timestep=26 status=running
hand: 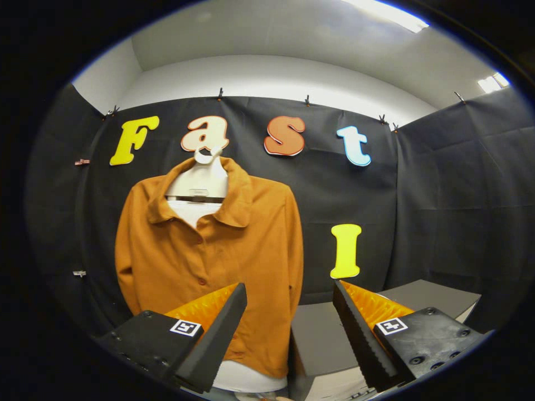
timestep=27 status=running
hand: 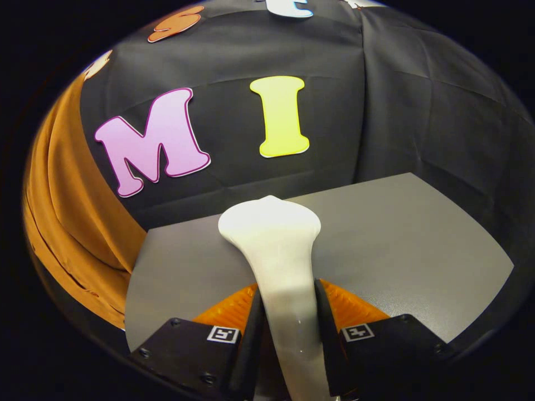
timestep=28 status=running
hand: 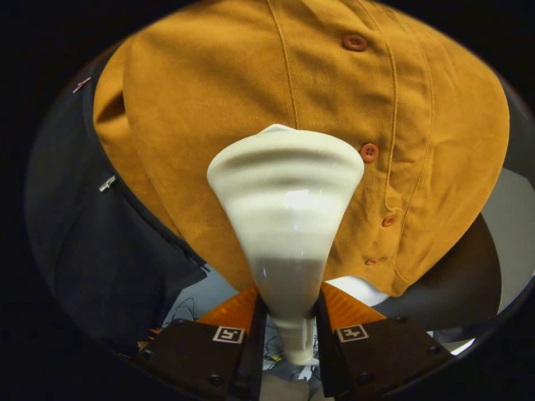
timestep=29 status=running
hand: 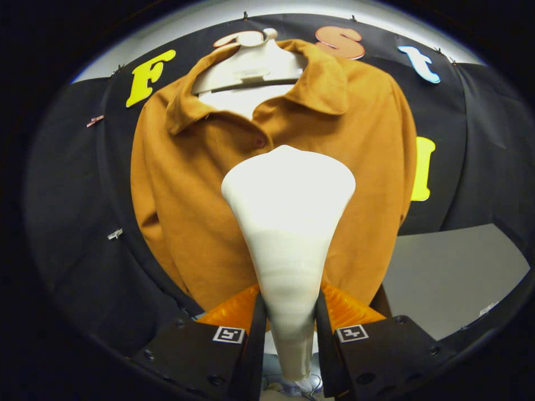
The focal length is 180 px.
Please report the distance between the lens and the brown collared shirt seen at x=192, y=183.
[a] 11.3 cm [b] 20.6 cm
b

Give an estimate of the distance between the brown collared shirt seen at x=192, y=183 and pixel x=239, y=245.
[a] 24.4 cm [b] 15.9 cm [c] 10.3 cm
c

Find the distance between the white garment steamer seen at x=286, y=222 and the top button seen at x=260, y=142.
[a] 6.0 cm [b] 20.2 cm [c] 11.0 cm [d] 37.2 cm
c

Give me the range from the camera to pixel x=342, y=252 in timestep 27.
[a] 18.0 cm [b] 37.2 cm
a

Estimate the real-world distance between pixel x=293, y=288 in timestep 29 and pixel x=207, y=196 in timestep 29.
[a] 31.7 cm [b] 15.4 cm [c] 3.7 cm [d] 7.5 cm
b

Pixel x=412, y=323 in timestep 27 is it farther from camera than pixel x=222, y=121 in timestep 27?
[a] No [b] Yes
a

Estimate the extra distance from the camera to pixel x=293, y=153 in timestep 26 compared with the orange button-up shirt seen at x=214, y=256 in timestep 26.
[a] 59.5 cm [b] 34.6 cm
a

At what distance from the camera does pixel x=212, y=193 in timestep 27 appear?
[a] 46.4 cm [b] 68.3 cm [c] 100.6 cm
b

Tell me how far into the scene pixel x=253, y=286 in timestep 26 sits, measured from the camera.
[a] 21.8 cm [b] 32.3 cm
b

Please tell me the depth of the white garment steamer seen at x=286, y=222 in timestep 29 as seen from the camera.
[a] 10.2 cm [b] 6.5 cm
a

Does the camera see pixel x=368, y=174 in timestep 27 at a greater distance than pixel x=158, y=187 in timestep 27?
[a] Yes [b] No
a

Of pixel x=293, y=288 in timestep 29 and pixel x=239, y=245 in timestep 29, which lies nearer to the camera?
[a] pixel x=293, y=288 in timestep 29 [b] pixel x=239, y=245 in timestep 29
a

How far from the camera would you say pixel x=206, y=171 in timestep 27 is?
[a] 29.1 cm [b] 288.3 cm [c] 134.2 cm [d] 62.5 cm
d

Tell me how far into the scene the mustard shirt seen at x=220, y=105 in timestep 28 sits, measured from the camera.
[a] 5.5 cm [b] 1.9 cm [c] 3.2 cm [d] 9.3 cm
d

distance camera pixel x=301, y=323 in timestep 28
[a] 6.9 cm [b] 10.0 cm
b

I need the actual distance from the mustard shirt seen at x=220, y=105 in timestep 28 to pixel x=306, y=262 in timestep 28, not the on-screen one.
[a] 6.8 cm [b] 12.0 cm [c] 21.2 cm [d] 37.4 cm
b

